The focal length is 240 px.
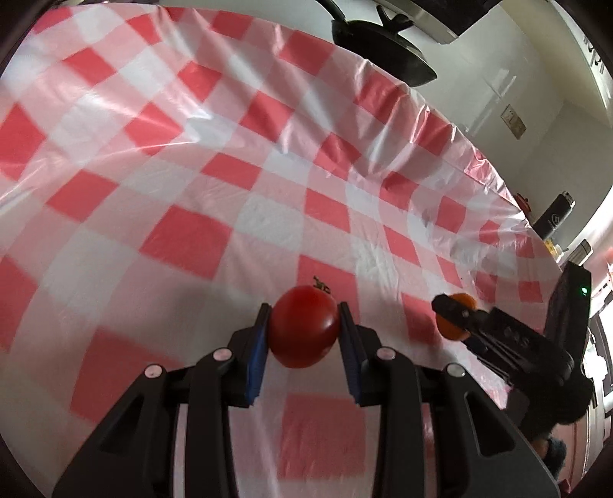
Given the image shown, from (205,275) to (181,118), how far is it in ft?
0.643

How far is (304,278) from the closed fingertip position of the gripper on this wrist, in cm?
5.3

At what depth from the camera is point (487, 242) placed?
355 millimetres

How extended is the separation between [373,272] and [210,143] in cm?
23.5

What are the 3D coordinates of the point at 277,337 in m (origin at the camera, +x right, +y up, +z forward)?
(-0.013, -0.038, 0.101)

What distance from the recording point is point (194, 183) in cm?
19.3

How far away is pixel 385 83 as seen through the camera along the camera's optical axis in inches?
9.01

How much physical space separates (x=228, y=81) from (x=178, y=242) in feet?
0.754

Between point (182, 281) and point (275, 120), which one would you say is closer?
point (182, 281)

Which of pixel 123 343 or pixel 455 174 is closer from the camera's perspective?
pixel 123 343

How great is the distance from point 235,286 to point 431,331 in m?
0.196

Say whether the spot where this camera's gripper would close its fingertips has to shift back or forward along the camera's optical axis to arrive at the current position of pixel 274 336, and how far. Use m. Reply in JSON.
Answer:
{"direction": "back", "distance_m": 0.028}

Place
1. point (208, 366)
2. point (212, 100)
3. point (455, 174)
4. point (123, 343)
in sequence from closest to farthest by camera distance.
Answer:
point (208, 366) < point (123, 343) < point (212, 100) < point (455, 174)

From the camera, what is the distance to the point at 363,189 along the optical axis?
33.7 cm

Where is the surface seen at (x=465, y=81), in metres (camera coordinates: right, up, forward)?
(1.335, 1.429, 1.234)

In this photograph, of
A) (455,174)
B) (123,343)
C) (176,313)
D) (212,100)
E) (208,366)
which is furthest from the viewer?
(455,174)

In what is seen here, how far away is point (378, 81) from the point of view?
22.7cm

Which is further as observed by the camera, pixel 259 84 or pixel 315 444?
pixel 259 84

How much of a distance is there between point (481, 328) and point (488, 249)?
12.72 inches

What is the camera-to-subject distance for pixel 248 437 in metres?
0.091

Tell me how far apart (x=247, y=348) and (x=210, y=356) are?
0.59 inches

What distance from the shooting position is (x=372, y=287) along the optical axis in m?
0.210

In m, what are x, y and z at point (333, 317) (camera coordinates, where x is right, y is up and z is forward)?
(0.013, -0.030, 0.105)

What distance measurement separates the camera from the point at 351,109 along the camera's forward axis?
260mm

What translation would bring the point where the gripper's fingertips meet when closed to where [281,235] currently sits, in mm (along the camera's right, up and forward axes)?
(-21, 49, 70)

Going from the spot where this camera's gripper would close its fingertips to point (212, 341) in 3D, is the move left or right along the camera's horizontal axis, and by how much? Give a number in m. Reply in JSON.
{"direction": "left", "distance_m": 0.052}

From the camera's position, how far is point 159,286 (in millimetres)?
122
